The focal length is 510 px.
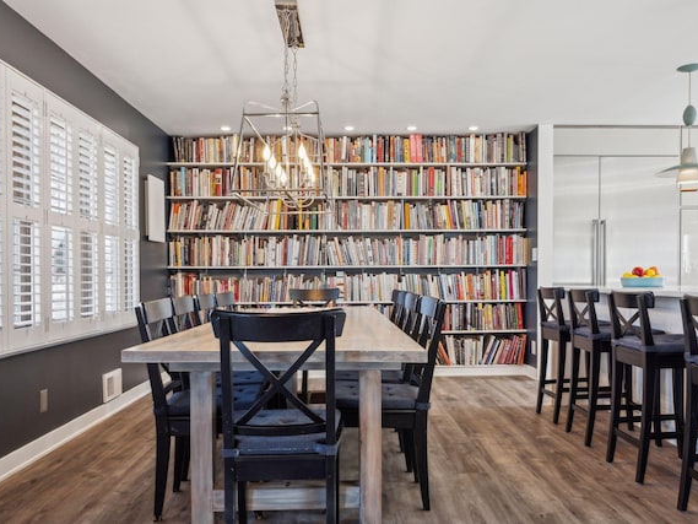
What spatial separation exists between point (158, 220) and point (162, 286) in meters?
0.69

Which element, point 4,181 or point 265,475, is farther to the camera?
point 4,181

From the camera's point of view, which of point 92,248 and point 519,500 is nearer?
point 519,500

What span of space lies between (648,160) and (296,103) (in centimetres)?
356

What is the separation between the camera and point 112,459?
292cm

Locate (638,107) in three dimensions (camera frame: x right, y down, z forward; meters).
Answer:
(2.55, -1.36, 4.51)

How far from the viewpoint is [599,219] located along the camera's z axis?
5.12 meters

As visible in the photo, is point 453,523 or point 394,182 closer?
point 453,523

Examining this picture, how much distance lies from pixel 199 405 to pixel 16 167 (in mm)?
1825

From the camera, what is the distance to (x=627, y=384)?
3310mm

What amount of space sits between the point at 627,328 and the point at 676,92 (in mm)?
2443

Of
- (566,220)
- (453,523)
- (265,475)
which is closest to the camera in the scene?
(265,475)

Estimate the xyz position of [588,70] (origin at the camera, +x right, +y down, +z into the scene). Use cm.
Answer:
(173, -138, 369)

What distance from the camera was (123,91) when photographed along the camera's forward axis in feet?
13.2

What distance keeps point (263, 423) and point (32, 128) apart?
2.34 metres

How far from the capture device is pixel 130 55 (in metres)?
3.37

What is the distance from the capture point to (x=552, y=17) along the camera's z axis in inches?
115

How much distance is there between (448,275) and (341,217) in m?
1.27

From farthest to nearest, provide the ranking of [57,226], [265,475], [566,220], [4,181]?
[566,220]
[57,226]
[4,181]
[265,475]

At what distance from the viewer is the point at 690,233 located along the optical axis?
512 centimetres

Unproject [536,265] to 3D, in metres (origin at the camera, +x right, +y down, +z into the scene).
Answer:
(1.86, 0.04, 5.06)

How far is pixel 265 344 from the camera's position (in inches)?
80.8

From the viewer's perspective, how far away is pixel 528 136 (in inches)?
208
